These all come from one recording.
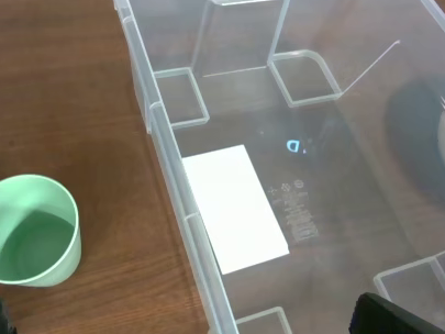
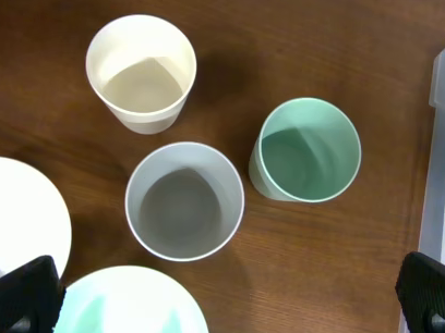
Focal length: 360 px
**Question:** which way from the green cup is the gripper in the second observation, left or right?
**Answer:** left

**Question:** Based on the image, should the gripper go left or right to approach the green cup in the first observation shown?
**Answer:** left

